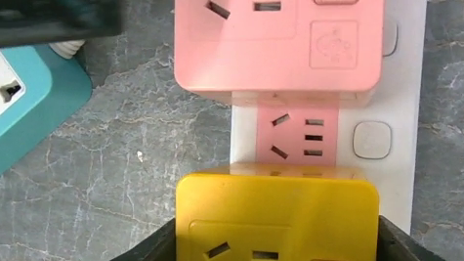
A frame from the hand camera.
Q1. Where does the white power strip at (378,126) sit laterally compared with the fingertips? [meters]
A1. right by 0.040 meters

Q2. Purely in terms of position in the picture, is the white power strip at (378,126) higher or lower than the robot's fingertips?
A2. higher

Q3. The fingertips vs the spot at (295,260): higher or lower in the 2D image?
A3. higher

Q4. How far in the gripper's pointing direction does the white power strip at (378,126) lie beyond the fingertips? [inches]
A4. 1.7 inches

